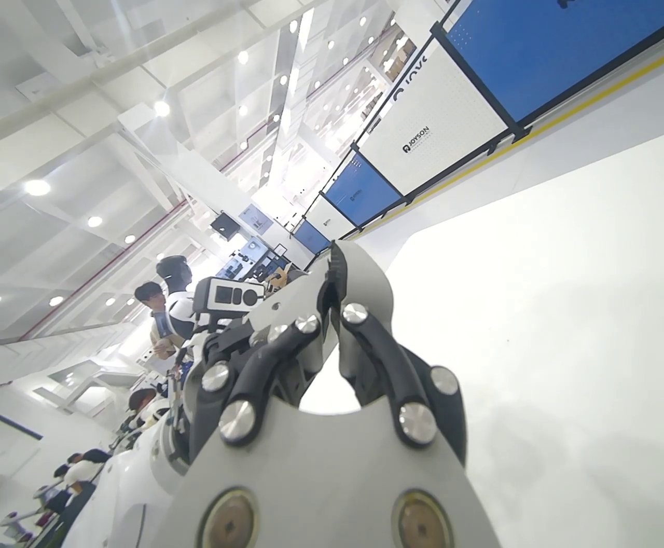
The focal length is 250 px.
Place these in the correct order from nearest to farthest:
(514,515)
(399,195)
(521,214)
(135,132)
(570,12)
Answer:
(514,515)
(521,214)
(570,12)
(399,195)
(135,132)

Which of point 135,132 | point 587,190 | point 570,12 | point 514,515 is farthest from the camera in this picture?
point 135,132

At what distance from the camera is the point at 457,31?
170.2cm

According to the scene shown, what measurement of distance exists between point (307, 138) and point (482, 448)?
314.54 inches

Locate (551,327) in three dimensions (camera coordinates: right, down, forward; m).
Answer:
(0.224, 0.067, 0.244)

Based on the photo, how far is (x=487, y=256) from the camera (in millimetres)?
388

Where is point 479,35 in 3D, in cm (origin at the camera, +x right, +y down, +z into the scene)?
(101.2, -162.3, 165.6)

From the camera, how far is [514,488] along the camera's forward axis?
18.3 cm

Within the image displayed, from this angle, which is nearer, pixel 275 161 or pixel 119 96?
pixel 119 96

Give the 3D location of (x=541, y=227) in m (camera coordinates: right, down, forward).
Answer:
(0.298, -0.051, 0.339)

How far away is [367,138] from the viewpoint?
2.78 meters

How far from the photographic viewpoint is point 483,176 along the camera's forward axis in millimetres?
1972

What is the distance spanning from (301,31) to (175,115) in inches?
162.82

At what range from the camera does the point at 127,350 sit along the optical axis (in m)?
6.60

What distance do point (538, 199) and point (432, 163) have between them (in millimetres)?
2497

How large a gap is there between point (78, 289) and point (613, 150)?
371.93 inches

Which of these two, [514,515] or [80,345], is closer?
[514,515]

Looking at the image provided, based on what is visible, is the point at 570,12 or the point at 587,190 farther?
the point at 570,12

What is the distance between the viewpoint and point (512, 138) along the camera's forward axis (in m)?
2.00

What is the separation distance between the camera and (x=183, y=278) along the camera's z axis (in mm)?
1579

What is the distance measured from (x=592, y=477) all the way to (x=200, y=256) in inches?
313.71

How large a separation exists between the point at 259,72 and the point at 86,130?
4.37 metres

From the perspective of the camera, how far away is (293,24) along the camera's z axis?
622.6 cm
